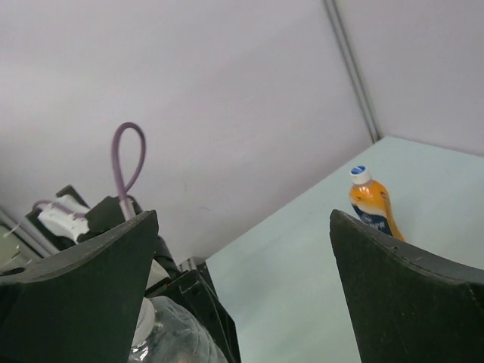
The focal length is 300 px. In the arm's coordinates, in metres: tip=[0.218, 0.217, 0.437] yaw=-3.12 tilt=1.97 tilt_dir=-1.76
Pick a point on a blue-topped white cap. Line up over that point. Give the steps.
Blue-topped white cap: at (360, 174)
Going straight down, the gripper lands: below the picture
Offset right in the picture ≈ 0.117 m
Offset up in the picture ≈ 0.319 m
Picture right, in the arm's axes = (cos(yaw), sin(yaw)) = (cos(-3.12), sin(-3.12)) = (-1.000, -0.022)
Picture up, in the arm's axes = (-sin(yaw), cos(yaw)) = (0.022, -1.000)
Move = offset right * picture right + offset up * picture up = 0.117 * (-1.000, -0.022) + 0.319 * (0.022, -1.000) = (-0.110, -0.322) m
Goal = tip + move = (0.218, 0.217) + (-0.110, -0.322) = (0.108, -0.105) m
Distance to move = sqrt((-0.110)^2 + (-0.322)^2) = 0.340 m
Lined up before the move (within 0.02 m)? 0.340 >= 0.02, so no
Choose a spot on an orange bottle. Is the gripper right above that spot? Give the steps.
Orange bottle: at (368, 196)
Going straight down, the gripper lands: below the picture
Offset right in the picture ≈ 0.116 m
Offset up in the picture ≈ 0.311 m
Picture right, in the arm's axes = (cos(yaw), sin(yaw)) = (cos(-3.12), sin(-3.12)) = (-1.000, -0.022)
Picture up, in the arm's axes = (-sin(yaw), cos(yaw)) = (0.022, -1.000)
Move = offset right * picture right + offset up * picture up = 0.116 * (-1.000, -0.022) + 0.311 * (0.022, -1.000) = (-0.109, -0.314) m
Goal = tip + move = (0.218, 0.217) + (-0.109, -0.314) = (0.109, -0.097) m
Distance to move = sqrt((-0.109)^2 + (-0.314)^2) = 0.332 m
Lined up (within 0.02 m)? 0.332 >= 0.02, so no
